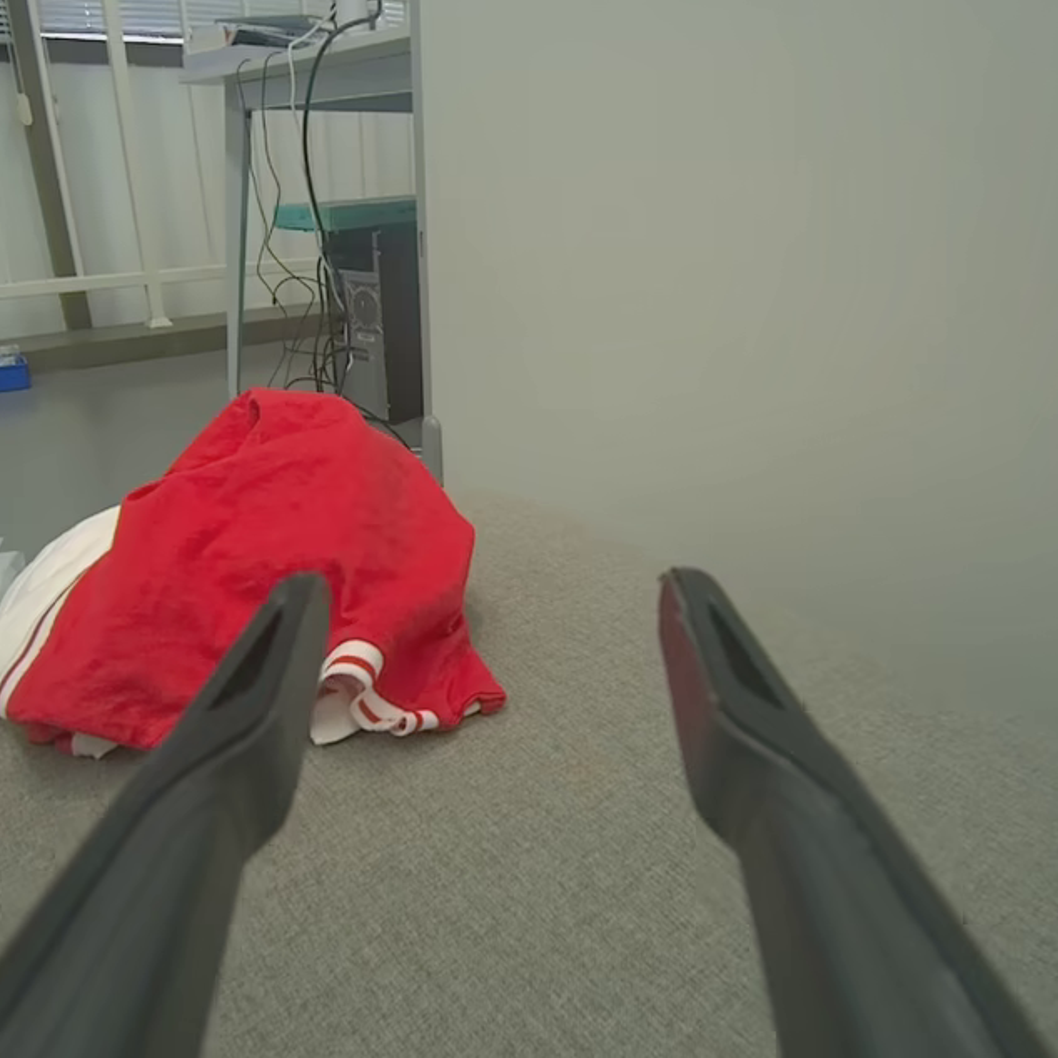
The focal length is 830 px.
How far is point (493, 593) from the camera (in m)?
0.450
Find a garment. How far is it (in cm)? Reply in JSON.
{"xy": [292, 493], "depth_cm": 36.4}
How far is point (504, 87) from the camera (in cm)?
90.2
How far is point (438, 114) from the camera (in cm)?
100.0
